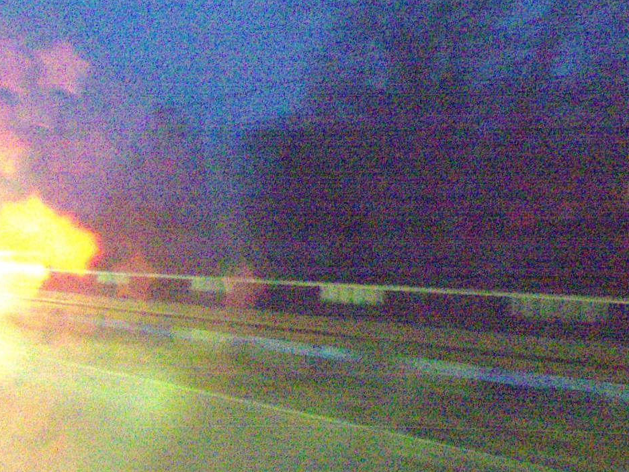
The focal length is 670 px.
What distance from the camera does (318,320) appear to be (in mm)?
29529

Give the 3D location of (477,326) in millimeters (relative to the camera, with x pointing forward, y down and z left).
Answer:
(25891, 3307, -6076)

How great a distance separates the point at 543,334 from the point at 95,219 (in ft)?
68.6

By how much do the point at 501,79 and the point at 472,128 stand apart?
8.97 m

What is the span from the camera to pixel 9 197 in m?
5.86

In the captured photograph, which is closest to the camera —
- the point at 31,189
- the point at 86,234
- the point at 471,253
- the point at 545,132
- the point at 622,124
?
the point at 31,189

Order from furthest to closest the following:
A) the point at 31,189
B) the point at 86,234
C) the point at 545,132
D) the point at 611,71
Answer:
1. the point at 545,132
2. the point at 611,71
3. the point at 86,234
4. the point at 31,189

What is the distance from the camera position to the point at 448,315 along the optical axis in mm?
27284

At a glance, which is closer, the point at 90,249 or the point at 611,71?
the point at 90,249

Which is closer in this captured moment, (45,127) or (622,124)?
(45,127)

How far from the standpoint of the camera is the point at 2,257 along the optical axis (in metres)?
5.76

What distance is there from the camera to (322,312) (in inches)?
1161

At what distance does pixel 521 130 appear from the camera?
106ft

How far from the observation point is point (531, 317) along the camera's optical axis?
25557mm

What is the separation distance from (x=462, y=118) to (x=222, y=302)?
88.9 feet

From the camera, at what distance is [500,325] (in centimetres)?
2595

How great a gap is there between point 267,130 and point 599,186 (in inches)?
1337

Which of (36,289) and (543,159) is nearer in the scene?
(36,289)

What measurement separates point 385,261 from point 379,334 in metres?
13.6

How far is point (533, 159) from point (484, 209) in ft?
9.30

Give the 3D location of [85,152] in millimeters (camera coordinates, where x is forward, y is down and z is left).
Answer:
(6402, -799, 2246)

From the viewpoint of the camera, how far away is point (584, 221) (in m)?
26.3

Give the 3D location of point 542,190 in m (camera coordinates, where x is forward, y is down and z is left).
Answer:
(27.64, -1.79, -9.09)
